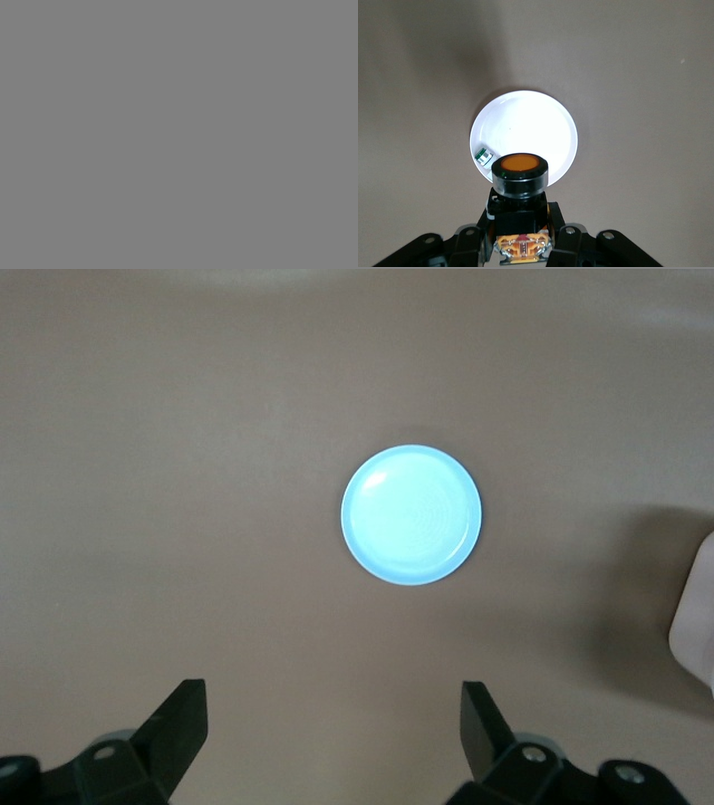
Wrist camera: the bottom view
Q1. What's the actual width across the blue plate at column 411, row 514 in centimetres?
A1. 18.8

